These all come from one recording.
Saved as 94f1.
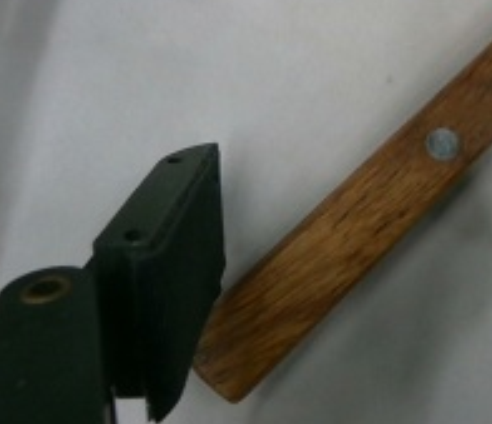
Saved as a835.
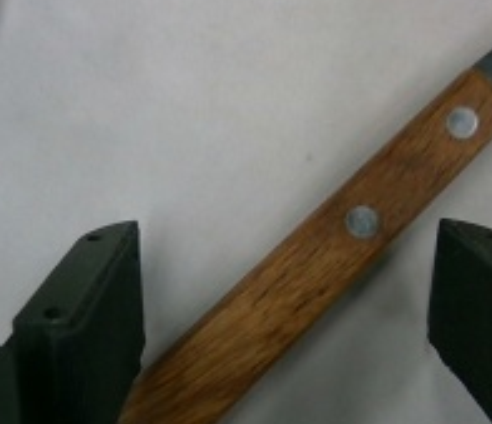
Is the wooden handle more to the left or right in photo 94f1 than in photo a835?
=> right
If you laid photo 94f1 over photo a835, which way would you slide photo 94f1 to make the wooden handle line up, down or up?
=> down
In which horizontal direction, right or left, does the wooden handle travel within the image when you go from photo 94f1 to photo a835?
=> left
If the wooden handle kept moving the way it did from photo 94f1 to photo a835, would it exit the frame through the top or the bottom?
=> the bottom
